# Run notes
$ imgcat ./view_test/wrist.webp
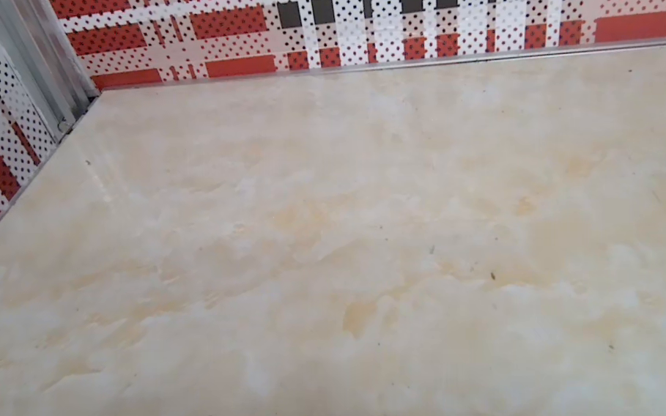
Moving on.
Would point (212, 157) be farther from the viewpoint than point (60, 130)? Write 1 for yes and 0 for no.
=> 0
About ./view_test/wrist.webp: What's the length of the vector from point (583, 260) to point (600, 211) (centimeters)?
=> 3.8 centimetres
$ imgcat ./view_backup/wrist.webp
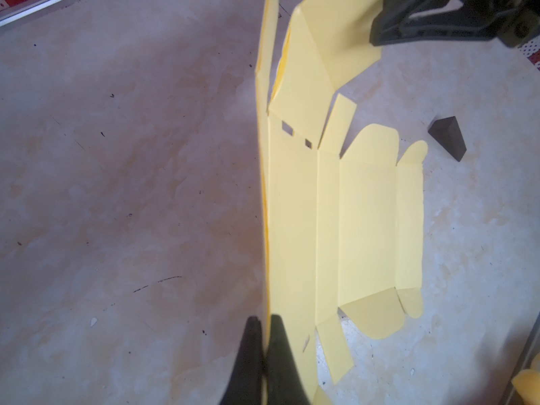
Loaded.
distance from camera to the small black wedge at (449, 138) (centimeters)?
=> 34.6 centimetres
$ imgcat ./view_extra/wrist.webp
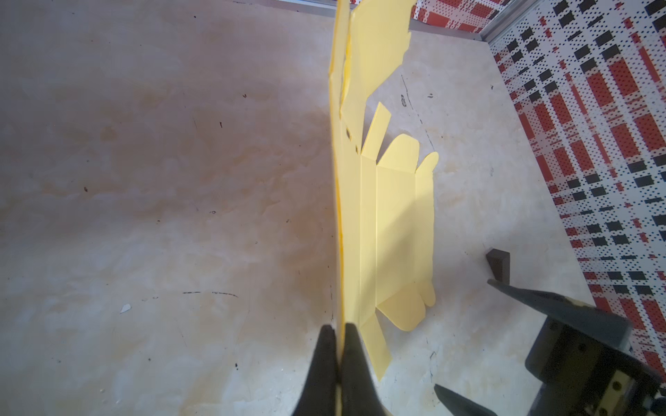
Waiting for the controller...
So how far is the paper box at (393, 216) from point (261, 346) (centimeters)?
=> 21.3 centimetres
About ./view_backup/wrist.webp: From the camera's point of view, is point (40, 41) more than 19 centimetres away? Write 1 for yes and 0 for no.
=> 1
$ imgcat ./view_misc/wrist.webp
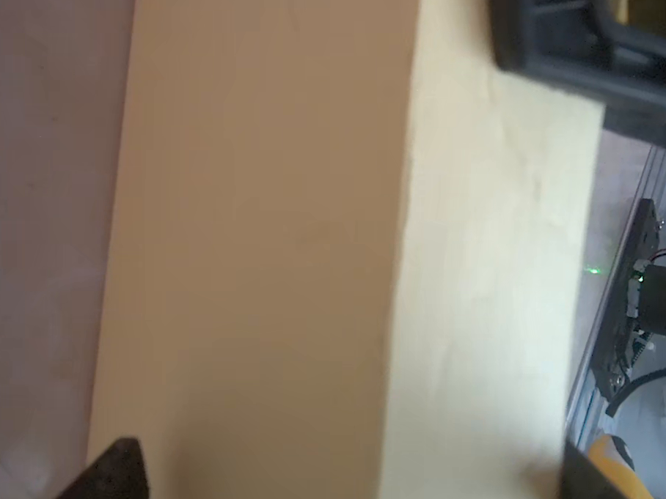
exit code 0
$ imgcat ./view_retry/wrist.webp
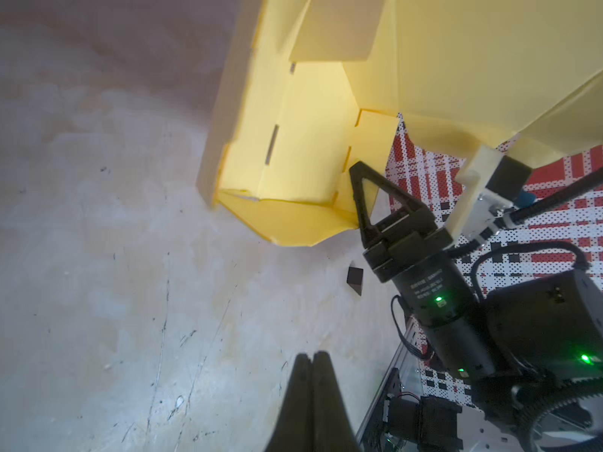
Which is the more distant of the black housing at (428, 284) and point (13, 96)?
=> the black housing at (428, 284)
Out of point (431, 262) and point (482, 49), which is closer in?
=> point (482, 49)
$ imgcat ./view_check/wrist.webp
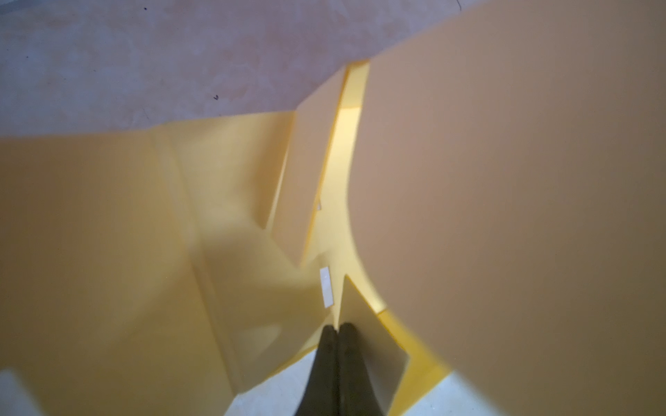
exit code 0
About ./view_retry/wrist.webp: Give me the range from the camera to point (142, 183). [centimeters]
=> 19.9 centimetres
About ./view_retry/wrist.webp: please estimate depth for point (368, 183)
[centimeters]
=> 25.3 centimetres
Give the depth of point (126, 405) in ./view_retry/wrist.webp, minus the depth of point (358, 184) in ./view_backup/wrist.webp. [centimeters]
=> -8.4 centimetres
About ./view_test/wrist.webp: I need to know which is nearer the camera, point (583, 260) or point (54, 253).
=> point (583, 260)
